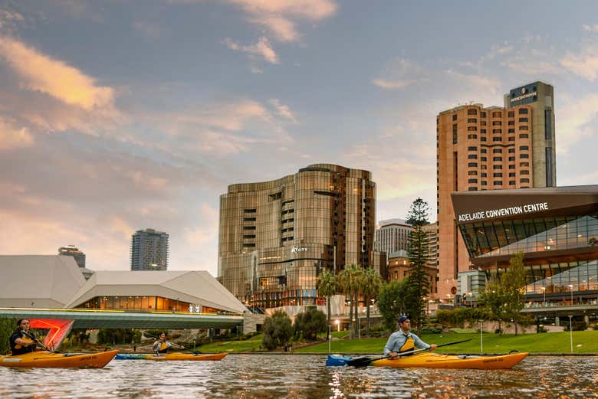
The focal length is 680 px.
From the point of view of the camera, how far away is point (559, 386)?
70.7 ft

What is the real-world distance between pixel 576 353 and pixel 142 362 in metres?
35.9

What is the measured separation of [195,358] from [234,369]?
27.3ft

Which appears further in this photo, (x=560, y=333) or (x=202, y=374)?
(x=560, y=333)

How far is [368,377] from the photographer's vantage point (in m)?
25.2

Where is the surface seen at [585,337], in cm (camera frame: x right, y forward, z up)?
(2965, 7062, -1429)

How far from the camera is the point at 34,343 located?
1166 inches

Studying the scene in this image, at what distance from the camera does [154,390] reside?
63.8ft

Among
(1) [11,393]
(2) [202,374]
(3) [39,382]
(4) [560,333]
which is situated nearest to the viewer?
(1) [11,393]

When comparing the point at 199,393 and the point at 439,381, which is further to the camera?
the point at 439,381

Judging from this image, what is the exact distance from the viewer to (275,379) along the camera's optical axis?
86.2ft

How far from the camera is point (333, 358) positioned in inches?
1282

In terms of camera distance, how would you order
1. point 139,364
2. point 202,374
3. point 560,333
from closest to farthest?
1. point 202,374
2. point 139,364
3. point 560,333

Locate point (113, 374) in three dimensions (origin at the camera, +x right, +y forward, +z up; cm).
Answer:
(-761, 2794, -719)

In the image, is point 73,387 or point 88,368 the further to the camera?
point 88,368

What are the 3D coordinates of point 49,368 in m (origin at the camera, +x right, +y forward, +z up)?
(-11.19, 30.58, -7.59)

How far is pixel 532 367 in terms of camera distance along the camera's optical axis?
1391 inches

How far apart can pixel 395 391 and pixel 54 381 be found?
1154cm

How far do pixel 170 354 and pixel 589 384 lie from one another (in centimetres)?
2989

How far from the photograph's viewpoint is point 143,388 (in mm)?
20297

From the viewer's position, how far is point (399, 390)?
767 inches

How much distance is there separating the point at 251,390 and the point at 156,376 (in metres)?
9.20

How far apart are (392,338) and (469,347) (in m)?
52.9
